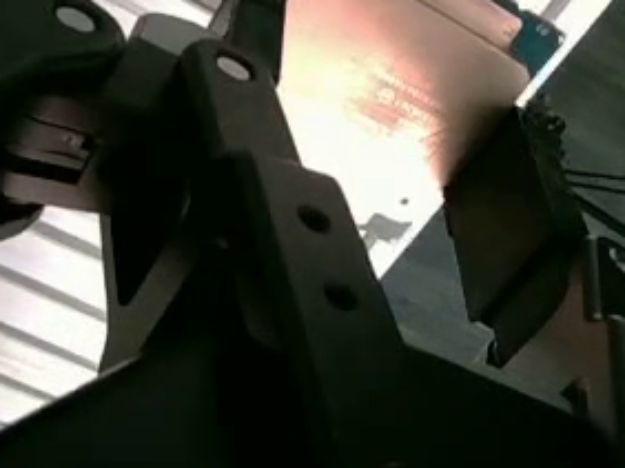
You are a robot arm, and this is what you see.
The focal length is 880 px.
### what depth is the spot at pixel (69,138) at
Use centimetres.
10.2 centimetres

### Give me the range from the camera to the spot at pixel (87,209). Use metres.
0.107 metres

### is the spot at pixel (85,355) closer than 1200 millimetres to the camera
yes

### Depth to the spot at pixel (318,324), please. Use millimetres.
74 millimetres

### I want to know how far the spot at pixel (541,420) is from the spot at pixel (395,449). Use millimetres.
26 millimetres

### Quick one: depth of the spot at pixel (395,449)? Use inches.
2.7 inches

